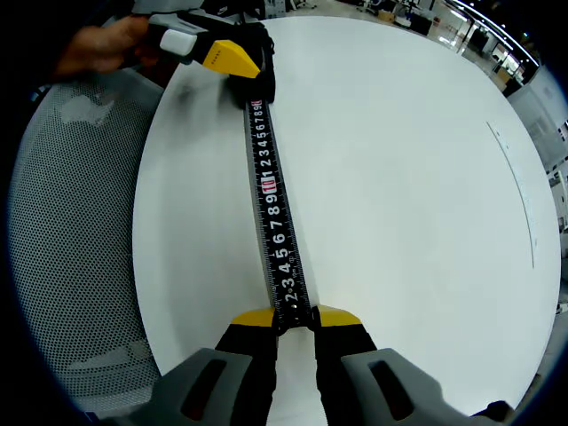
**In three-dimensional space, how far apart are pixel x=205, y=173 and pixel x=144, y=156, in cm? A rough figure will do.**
about 11 cm

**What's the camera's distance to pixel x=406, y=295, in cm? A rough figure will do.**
about 12 cm

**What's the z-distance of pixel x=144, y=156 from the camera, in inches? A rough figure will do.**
about 7 in

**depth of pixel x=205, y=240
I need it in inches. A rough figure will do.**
about 6 in

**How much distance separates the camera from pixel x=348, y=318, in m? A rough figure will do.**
about 0.09 m

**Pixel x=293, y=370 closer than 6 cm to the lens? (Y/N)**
N

